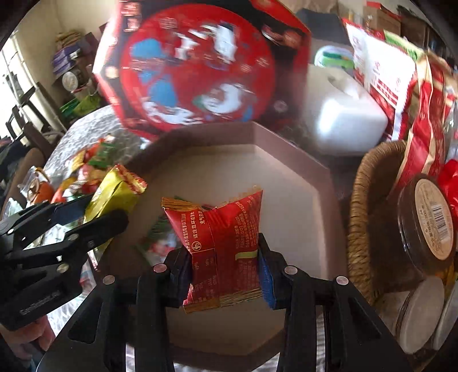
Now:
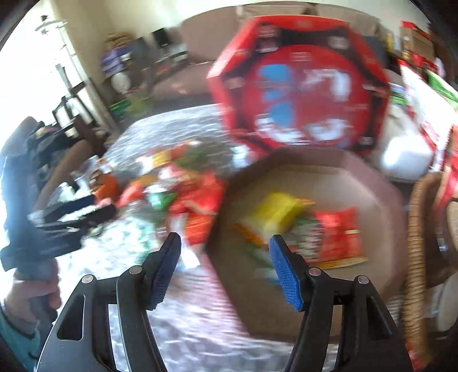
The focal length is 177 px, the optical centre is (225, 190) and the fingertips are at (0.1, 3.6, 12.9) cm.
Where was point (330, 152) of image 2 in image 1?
[231, 127]
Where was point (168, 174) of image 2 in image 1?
[82, 176]
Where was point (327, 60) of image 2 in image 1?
[201, 16]
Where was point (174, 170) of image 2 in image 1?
[84, 171]
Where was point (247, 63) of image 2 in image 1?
[120, 48]
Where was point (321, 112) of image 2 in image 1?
[207, 81]
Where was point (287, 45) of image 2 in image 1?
[152, 14]
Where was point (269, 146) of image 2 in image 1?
[162, 131]
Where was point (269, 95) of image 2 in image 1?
[147, 75]
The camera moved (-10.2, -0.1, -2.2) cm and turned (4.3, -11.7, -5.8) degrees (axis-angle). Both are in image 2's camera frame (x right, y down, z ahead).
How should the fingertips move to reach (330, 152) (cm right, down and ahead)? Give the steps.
In image 1: (231, 127)
Lens distortion: too large to triangulate
Depth: about 23.2 cm
Right of the camera: about 16.1 cm
Down from the camera: about -5.8 cm
Offset = (right, down, depth) - fingertips = (16.1, -5.8, 23.2) - (0.1, 3.6, 12.9) = (16.0, -9.4, 10.3) cm
Is that point where the fingertips would close? no
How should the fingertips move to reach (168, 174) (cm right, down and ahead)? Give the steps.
In image 1: (82, 176)
Lens distortion: too large to triangulate
Depth: about 31.4 cm
Right of the camera: about -10.5 cm
Down from the camera: about -2.8 cm
Offset = (right, down, depth) - fingertips = (-10.5, -2.8, 31.4) - (0.1, 3.6, 12.9) = (-10.6, -6.4, 18.5) cm
Is that point where the fingertips would close? no
